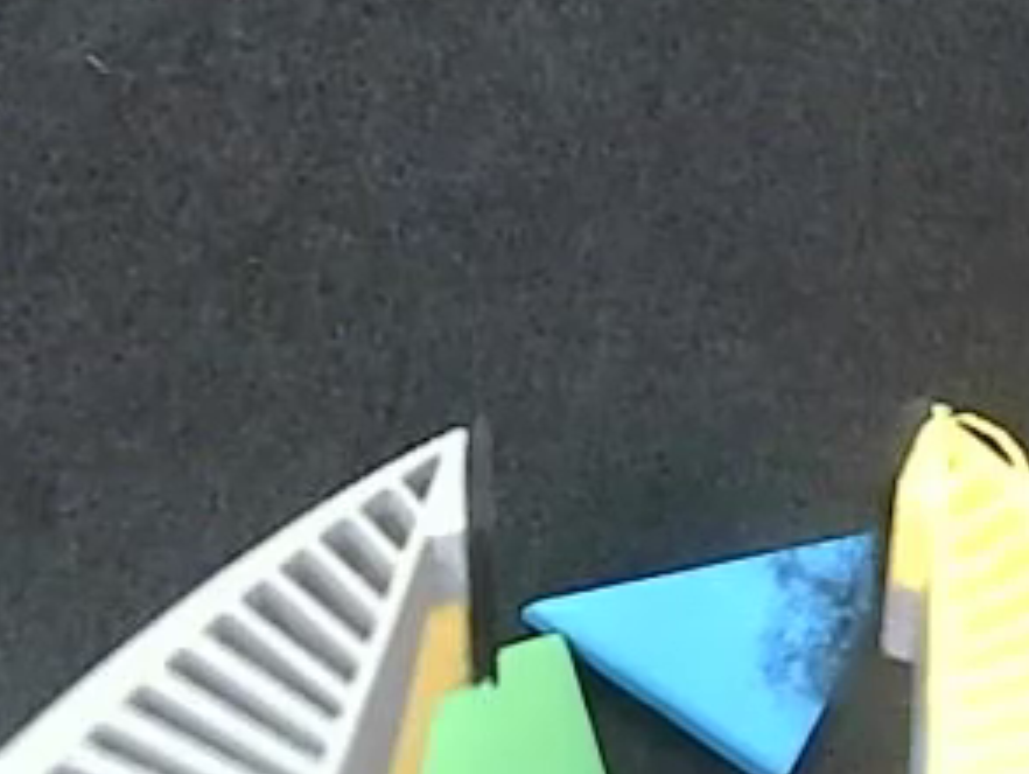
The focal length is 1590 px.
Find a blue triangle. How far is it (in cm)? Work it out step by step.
Position in the image: (719, 649)
Edge pixels: (696, 564), (740, 770)
Apparent span = sqrt((740 - 696)^2 + (770 - 564)^2) = 211 px
Physical span ≈ 2.3 cm
Distance from the camera = focal length * physical span / apparent span = 1590 * 2.3 / 211 = 17.3 cm
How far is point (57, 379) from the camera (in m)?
0.181
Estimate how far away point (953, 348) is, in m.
0.206
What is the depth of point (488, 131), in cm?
20.3
